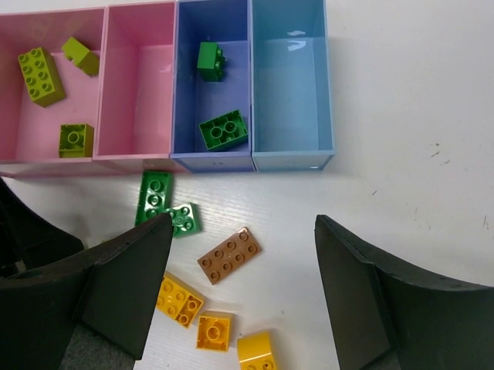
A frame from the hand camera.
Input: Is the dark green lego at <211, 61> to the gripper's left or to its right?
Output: For the dark green lego at <211, 61>, it's left.
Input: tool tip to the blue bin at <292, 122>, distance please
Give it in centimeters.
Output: 22.2 cm.
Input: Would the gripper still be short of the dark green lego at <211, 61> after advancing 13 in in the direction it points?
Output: no
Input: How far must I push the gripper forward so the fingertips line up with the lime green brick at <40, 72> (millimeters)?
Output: 249 mm in the pointing direction.
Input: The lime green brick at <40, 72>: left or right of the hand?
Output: Left!
